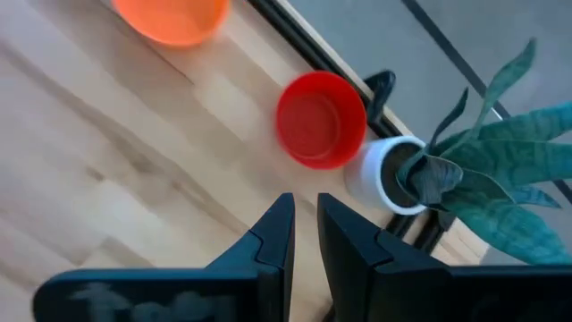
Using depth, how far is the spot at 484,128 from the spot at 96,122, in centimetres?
~39 cm
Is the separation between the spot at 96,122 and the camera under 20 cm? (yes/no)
no
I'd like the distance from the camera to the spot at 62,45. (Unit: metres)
~0.31 m
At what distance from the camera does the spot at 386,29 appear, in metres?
~1.48 m
